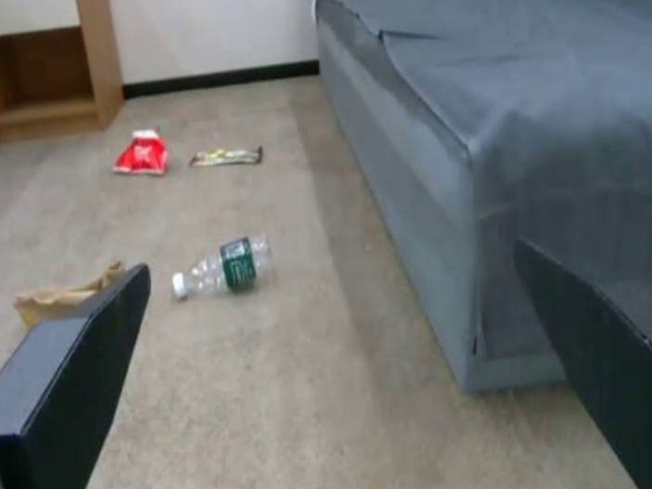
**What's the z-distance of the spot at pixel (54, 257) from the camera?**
93.9 centimetres or so.

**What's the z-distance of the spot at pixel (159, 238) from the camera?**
97.8 centimetres or so.

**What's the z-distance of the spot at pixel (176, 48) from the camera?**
179.3 centimetres or so.

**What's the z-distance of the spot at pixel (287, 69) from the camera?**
190.6 centimetres or so.

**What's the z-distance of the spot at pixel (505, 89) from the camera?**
50.4 centimetres or so.

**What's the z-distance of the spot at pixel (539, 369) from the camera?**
60.2 centimetres or so.

